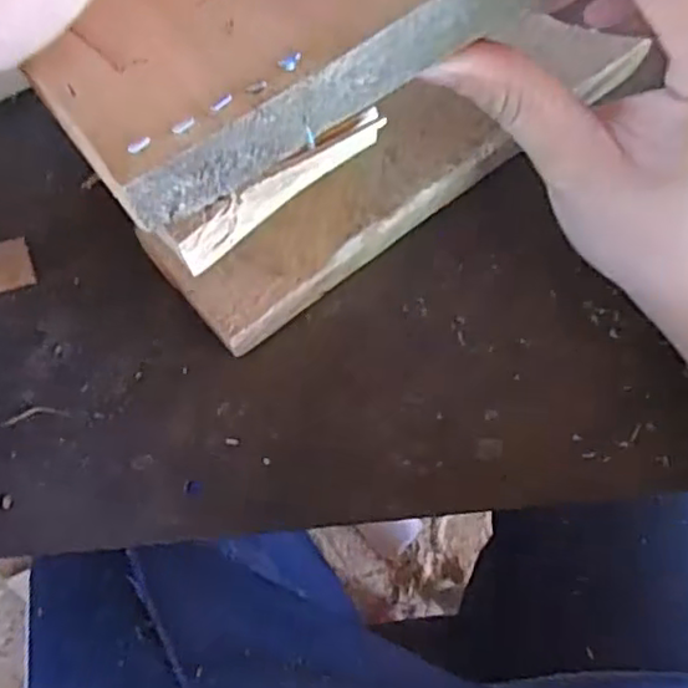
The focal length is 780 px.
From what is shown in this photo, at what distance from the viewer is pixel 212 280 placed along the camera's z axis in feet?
0.895

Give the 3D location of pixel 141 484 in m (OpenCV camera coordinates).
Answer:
(-0.075, 0.052, 0.288)

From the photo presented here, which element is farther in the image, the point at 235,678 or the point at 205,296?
the point at 235,678

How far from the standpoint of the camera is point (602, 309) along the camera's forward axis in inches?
11.94

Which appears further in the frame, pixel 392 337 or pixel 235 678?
pixel 235 678

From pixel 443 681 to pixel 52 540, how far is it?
0.262 metres

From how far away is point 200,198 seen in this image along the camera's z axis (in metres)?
0.207

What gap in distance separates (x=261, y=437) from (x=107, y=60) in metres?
0.144

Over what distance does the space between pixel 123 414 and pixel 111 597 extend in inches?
8.14

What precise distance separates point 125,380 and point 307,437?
0.074m

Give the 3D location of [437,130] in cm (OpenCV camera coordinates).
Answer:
(3.4, -7.9, 28.6)

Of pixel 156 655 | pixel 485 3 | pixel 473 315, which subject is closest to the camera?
pixel 485 3

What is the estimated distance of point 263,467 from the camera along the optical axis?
0.288 meters

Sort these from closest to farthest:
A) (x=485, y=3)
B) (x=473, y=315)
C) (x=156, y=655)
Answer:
(x=485, y=3), (x=473, y=315), (x=156, y=655)

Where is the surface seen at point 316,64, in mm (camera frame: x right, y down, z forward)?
(-7, -72, 197)

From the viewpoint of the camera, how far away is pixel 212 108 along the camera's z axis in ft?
0.638

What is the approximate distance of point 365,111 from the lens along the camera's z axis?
0.717 feet

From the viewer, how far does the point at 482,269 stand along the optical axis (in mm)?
305

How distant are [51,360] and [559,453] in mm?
195

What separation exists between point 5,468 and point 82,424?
32mm

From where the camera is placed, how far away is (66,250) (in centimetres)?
30.1

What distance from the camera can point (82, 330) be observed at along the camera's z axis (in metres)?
0.298
